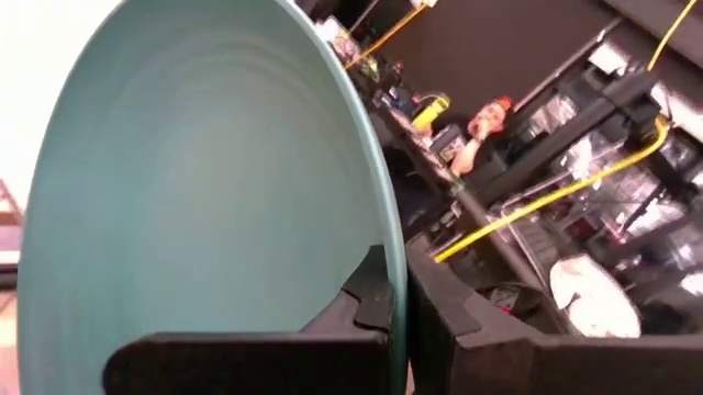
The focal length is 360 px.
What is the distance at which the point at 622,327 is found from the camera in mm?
653

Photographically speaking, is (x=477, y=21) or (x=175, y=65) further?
(x=477, y=21)

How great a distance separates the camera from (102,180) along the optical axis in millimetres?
172

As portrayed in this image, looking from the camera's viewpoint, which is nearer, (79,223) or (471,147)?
(79,223)

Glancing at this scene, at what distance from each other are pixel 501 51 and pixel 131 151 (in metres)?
2.716

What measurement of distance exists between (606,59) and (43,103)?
115.29 inches

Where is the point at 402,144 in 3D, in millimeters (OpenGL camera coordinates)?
(246, 297, -1834)

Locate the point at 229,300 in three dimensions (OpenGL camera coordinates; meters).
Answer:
(-0.055, -0.043, -0.156)

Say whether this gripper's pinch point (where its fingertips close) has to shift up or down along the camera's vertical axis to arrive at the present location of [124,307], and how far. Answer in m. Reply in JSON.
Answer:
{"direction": "down", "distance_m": 0.031}

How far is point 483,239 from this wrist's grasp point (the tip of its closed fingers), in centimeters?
69.8

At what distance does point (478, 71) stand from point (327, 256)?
267.0 centimetres

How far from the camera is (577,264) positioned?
74.3cm

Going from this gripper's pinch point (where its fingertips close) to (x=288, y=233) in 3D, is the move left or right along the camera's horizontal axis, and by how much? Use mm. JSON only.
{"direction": "left", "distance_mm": 37}

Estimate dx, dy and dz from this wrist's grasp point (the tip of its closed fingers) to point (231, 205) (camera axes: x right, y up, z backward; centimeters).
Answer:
(-6.4, 1.7, -4.7)

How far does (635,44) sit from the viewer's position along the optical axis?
2.272m

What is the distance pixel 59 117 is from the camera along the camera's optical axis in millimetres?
163

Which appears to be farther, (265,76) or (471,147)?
(471,147)

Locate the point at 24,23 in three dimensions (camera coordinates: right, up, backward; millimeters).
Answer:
(-514, 278, -550)

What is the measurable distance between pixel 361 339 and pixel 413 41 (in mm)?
2839

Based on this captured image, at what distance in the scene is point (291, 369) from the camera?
0.116ft

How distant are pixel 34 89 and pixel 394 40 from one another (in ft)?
8.146

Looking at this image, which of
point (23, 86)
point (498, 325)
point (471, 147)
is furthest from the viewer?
point (471, 147)

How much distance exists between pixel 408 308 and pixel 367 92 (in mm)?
2049

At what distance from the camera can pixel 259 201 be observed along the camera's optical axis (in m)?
0.149

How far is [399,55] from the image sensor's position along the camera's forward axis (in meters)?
2.615

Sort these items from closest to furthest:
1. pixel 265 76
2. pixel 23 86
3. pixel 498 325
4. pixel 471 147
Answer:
pixel 498 325 → pixel 265 76 → pixel 23 86 → pixel 471 147

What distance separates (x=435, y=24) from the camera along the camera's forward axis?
2.532m
